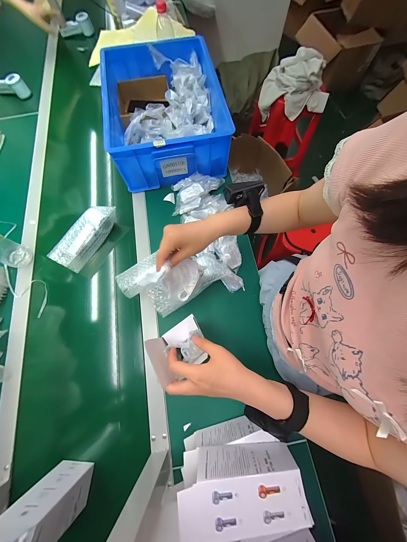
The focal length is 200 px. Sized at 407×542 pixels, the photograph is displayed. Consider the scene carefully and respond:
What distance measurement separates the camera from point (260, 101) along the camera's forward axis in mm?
1122

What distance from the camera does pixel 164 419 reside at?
0.459 metres

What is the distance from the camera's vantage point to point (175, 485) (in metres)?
0.409

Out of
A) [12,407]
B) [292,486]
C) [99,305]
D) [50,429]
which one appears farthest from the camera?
[99,305]

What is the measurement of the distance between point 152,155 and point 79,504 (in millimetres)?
792

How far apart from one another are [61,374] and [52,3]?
1.696m

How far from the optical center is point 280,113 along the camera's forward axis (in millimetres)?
1179

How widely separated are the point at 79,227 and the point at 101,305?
544mm

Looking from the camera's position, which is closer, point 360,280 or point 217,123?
point 360,280

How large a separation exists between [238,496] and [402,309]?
0.360 metres

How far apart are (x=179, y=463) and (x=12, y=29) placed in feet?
5.882

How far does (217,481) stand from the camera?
1.019 feet

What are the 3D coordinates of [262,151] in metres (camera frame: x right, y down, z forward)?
(0.386, -0.788, 1.308)

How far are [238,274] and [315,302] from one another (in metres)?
0.315

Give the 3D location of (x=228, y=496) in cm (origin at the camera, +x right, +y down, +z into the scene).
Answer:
(3.7, 34.4, 30.3)

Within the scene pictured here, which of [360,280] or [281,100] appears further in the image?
[281,100]

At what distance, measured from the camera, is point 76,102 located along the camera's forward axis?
1.111 meters

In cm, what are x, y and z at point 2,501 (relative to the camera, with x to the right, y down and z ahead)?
(-40.4, 46.5, 40.1)

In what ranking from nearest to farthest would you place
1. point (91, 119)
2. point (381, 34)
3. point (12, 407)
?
point (12, 407) → point (91, 119) → point (381, 34)

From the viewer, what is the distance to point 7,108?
0.823 metres

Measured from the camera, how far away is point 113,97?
2.127 ft

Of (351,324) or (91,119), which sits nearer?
(351,324)

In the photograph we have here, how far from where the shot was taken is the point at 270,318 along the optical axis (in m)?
0.425
